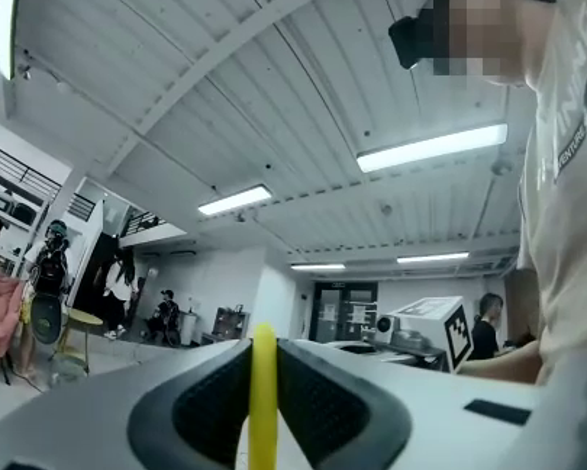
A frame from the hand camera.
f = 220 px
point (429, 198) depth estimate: 8.7 feet
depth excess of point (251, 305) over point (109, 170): 5.6 feet
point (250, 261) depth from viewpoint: 15.4 feet
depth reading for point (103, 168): 8.7 feet
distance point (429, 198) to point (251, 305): 11.8 feet
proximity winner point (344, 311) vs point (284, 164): point (284, 164)
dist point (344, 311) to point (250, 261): 9.6 feet
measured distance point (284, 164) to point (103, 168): 9.6 feet
